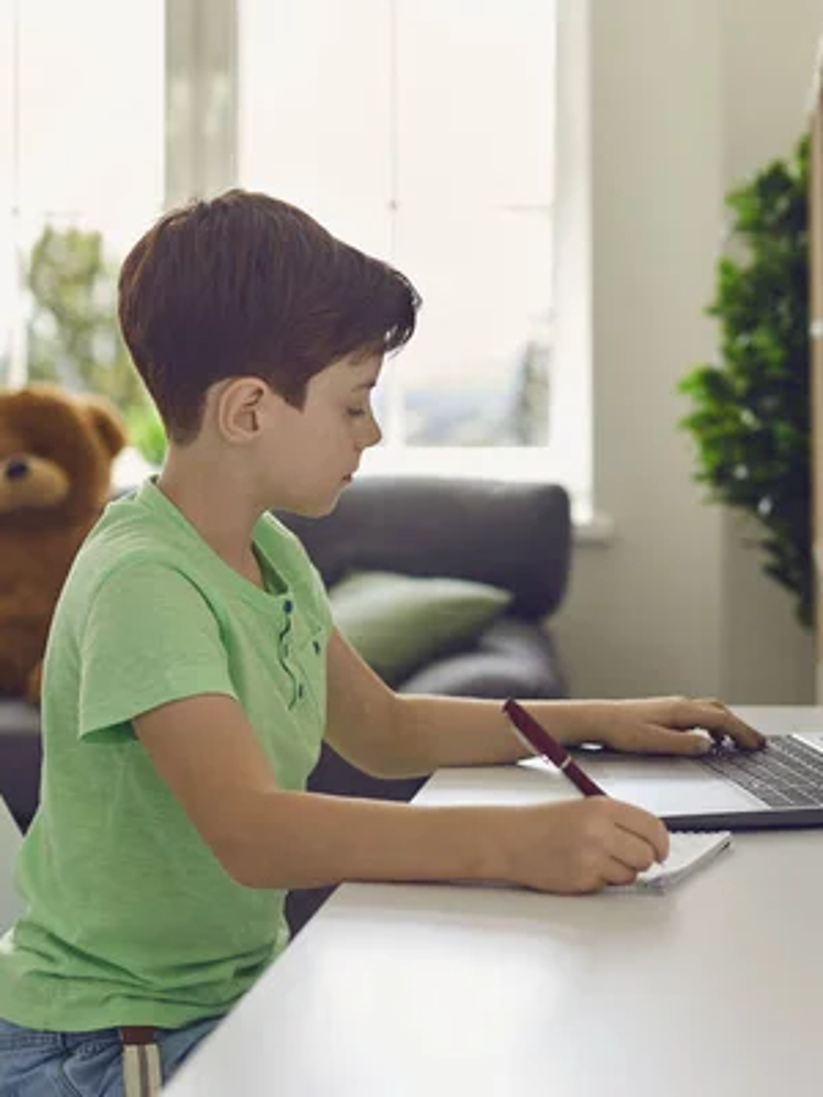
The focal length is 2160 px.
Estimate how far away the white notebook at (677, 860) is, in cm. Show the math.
Edges: (606, 889), (731, 834)
Actual span ~ 8.8 cm
Span in the image = sqrt((731 - 606)**2 + (889 - 834)**2) = 137 px
Depth = focal length * actual span / span in the image = 2160 * 8.8 / 137 = 138.7 cm
